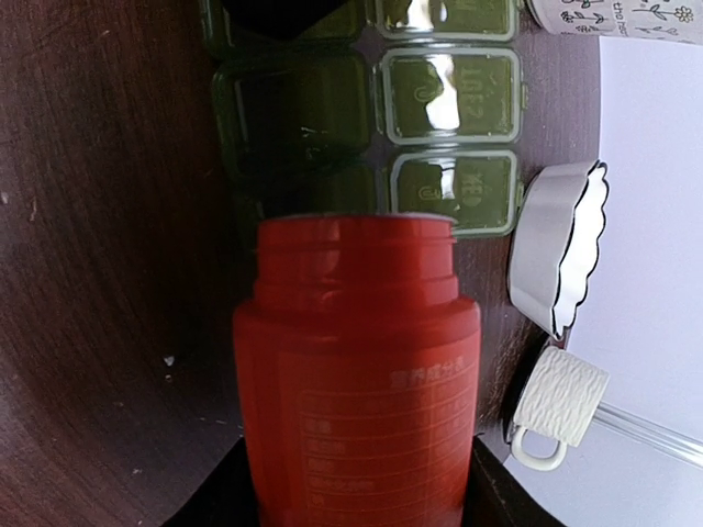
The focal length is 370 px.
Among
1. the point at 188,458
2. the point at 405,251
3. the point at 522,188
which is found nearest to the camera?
the point at 405,251

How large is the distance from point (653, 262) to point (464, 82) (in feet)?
1.746

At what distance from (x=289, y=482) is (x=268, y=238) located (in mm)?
45

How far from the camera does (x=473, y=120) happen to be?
0.093m

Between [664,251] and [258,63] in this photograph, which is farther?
[664,251]

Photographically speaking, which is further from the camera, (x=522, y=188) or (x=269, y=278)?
(x=522, y=188)

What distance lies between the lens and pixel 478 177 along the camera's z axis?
0.101 meters

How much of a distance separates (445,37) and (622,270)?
1.798 feet

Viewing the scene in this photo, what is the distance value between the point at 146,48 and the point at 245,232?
58 millimetres

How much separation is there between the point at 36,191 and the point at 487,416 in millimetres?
371

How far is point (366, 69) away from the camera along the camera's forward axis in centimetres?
8.6

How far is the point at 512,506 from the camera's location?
0.184 feet

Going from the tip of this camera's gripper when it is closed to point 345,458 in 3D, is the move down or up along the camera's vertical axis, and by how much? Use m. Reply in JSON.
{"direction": "up", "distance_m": 0.021}

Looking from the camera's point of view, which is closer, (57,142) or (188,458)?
(57,142)

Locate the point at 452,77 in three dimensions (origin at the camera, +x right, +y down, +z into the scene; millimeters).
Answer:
(25, -48, 88)

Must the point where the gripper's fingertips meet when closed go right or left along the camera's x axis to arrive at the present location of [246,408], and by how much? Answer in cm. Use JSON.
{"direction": "left", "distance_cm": 2.3}

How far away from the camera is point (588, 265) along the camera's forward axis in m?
0.297

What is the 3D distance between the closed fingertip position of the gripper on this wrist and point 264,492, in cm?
3.5

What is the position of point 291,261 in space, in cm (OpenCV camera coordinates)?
(-1.1, 0.0, 6.2)

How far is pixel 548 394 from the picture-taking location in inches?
13.06

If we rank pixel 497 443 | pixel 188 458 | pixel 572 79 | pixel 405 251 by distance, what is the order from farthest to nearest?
pixel 497 443 → pixel 572 79 → pixel 188 458 → pixel 405 251

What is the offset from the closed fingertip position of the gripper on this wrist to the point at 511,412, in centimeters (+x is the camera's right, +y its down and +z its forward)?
(16.0, 10.4, 25.4)

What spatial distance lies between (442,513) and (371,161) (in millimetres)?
87

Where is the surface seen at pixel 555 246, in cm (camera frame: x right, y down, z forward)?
(12.1, -0.9, 20.6)

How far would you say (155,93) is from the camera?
2.99 inches

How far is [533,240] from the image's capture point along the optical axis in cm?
22.2

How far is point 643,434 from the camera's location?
1.656 ft
